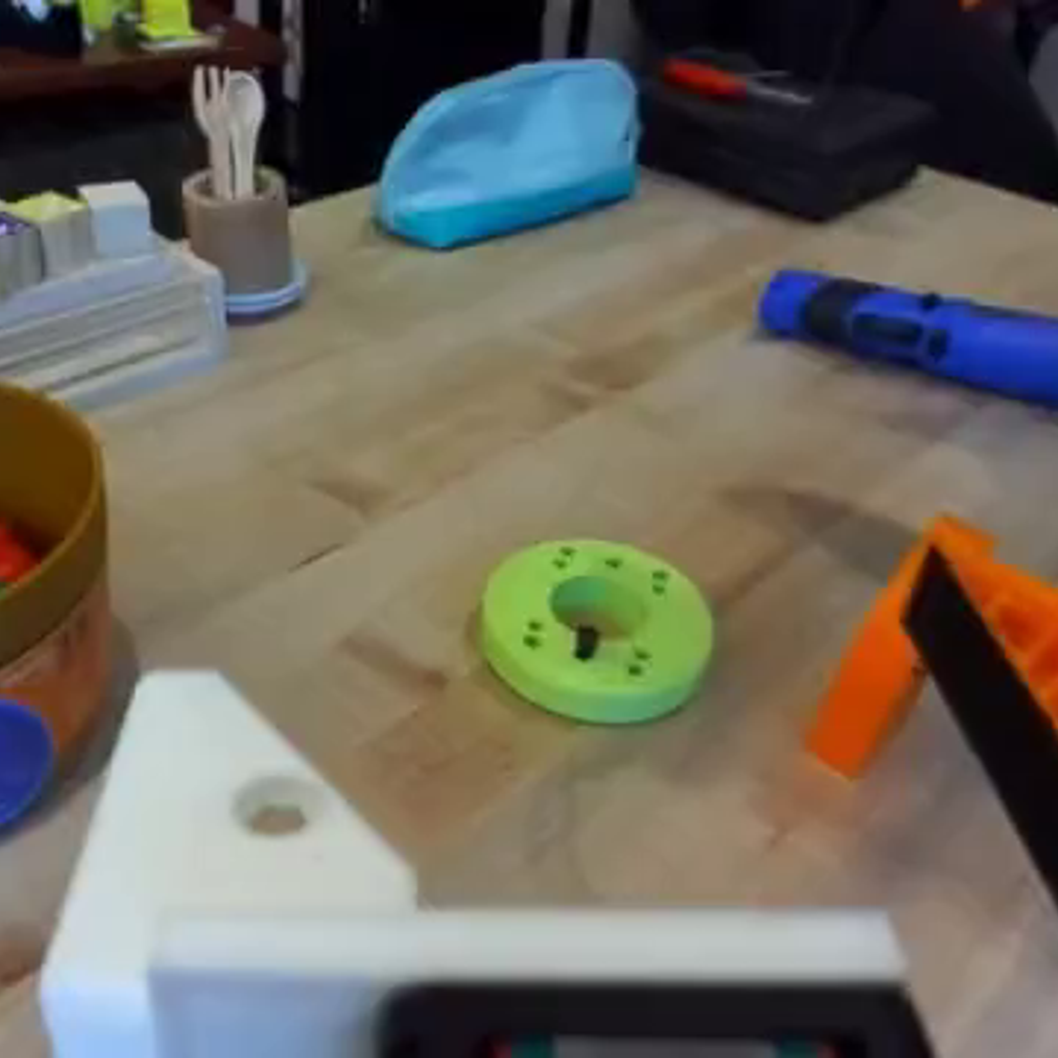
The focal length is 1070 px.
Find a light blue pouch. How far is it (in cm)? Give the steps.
Pixel: (512, 151)
Edges: (486, 78), (526, 226)
Apparent size = √((526 - 486)² + (226 - 78)²) = 153 px
Actual size ≈ 9.8 cm
Distance from the camera = focal length × actual size / apparent size = 1070 × 9.8 / 153 = 68.5 cm
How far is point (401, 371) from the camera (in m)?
0.58
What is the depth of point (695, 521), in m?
0.49
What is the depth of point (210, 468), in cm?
50.2
